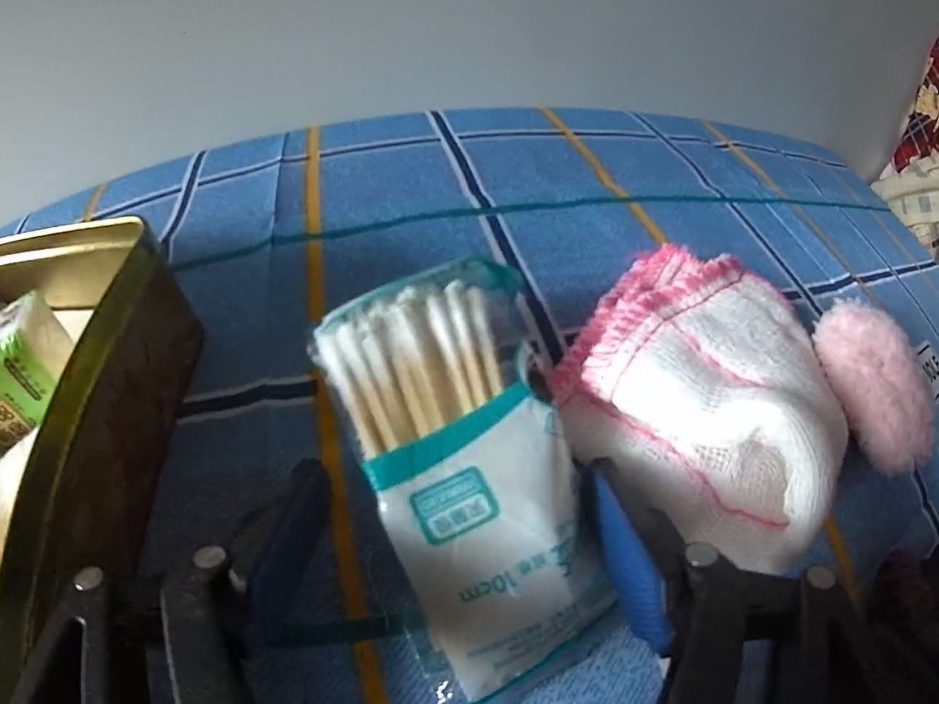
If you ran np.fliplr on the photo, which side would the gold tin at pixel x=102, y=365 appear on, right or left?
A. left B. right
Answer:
B
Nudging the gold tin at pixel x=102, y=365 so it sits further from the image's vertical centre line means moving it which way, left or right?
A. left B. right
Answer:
A
